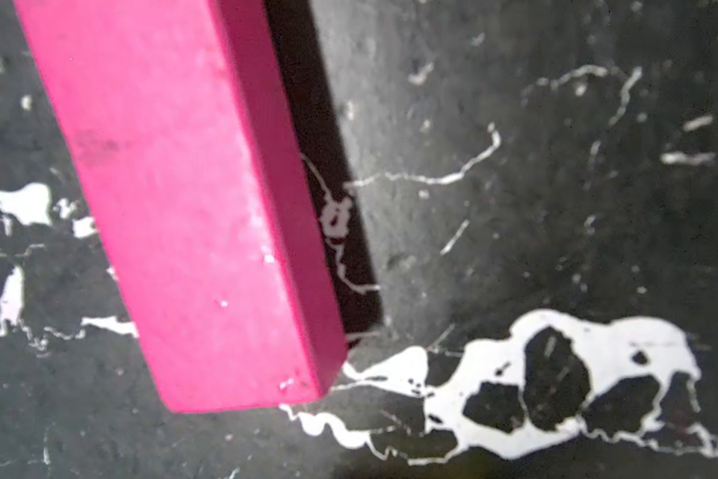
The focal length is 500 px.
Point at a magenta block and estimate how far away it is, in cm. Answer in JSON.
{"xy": [145, 26], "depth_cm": 6.2}
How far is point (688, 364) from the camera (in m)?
0.077
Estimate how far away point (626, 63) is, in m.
0.066
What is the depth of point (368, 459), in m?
0.094
